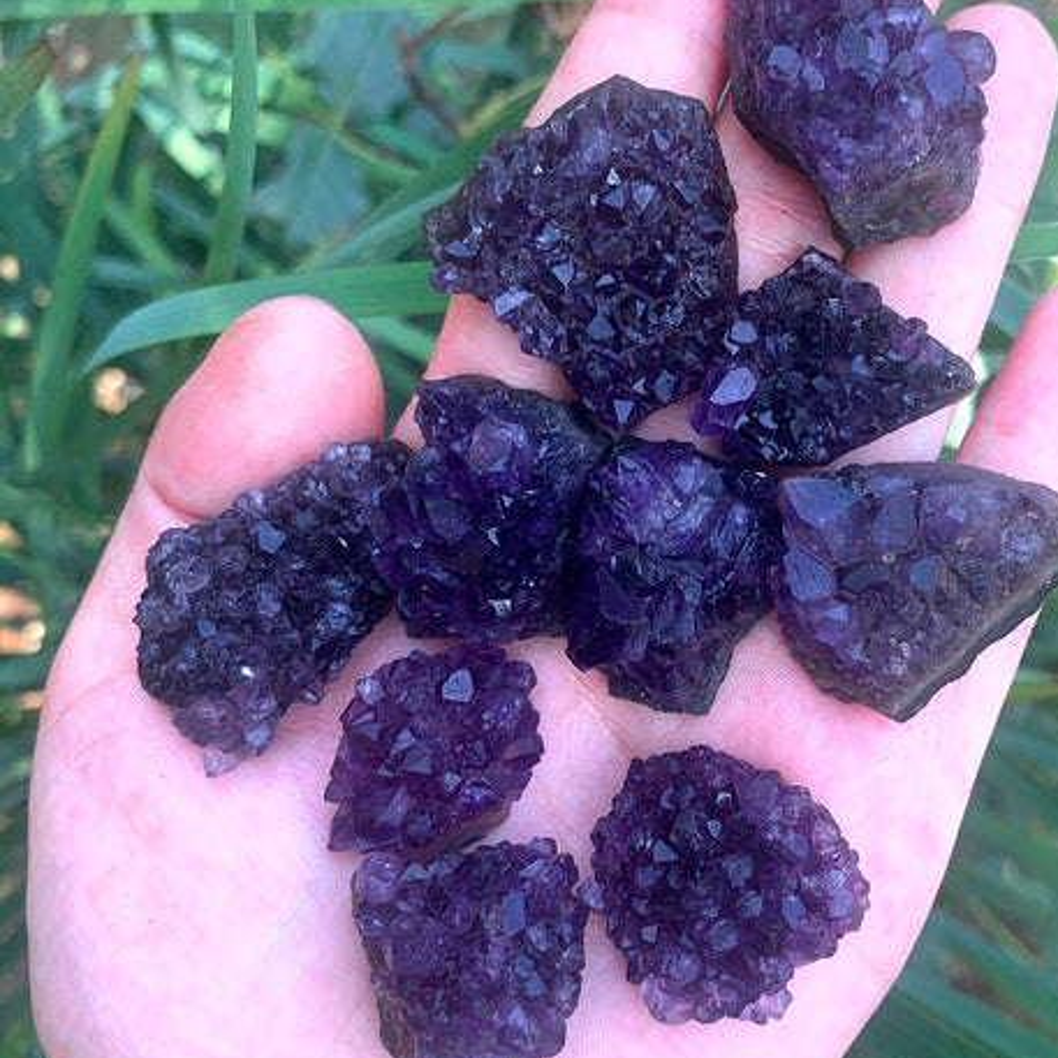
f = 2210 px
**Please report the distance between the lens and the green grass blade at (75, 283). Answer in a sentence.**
The green grass blade at (75, 283) has a depth from the camera of 14.2in.

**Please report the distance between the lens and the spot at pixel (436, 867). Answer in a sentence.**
The spot at pixel (436, 867) has a depth from the camera of 13.6in.

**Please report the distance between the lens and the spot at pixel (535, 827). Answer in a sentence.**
The spot at pixel (535, 827) has a depth from the camera of 14.2in.

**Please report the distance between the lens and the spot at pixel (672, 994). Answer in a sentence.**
The spot at pixel (672, 994) has a depth from the camera of 13.3in.

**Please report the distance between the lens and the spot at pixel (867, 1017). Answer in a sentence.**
The spot at pixel (867, 1017) has a depth from the camera of 13.7in.

